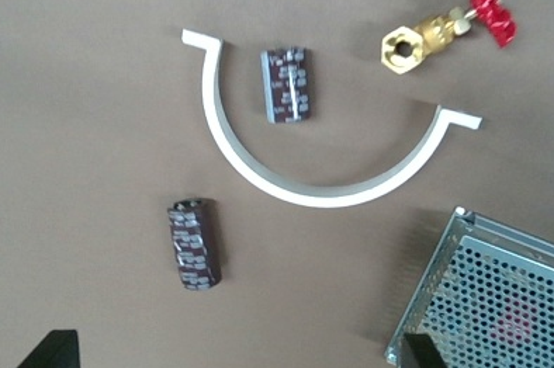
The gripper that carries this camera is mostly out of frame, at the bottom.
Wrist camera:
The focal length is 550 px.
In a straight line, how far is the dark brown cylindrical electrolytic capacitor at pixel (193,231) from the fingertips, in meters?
My estimate: 0.224 meters.

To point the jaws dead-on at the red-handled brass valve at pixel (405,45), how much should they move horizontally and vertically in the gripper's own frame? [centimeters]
The gripper should go 9.4 centimeters right and 11.6 centimeters up.

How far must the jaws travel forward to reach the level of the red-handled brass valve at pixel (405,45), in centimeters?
Estimated 19.4 centimeters.

